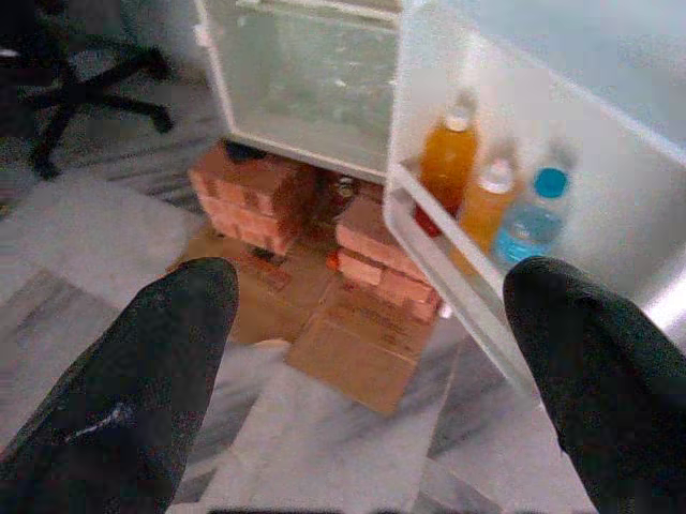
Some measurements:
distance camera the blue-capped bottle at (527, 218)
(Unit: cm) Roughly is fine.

46

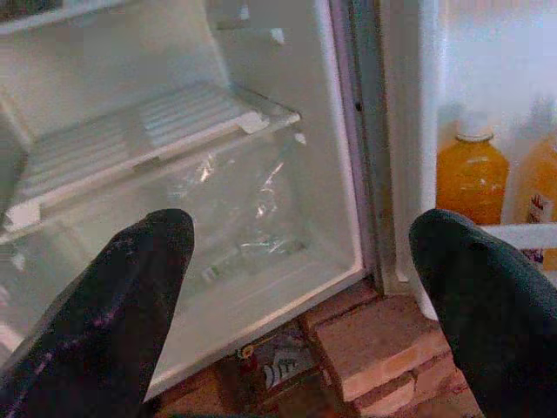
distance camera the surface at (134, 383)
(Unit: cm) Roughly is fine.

7

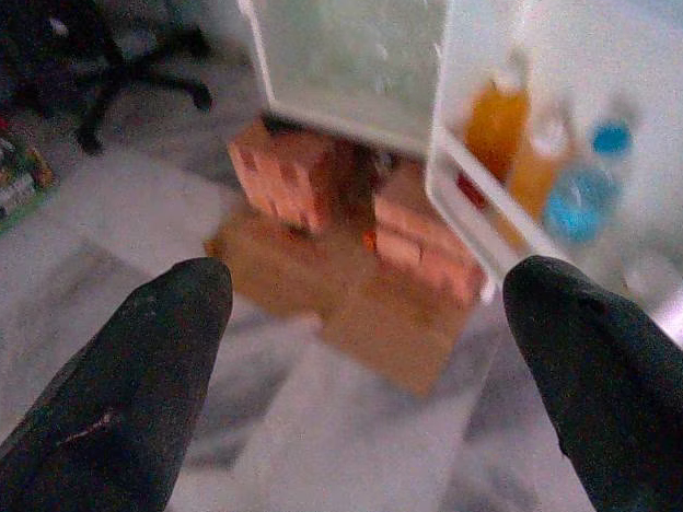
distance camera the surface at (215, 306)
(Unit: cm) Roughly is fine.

9

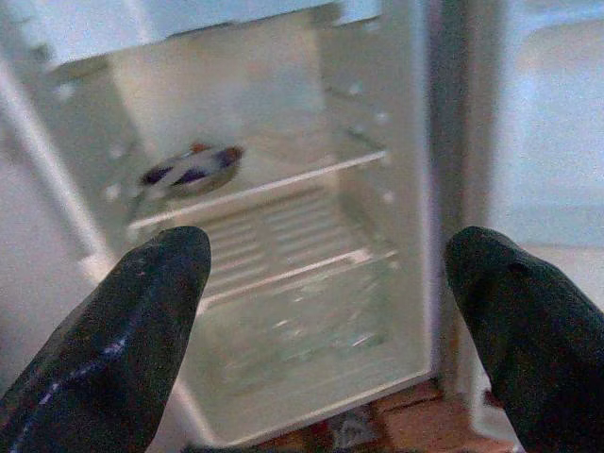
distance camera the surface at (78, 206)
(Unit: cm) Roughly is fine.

39

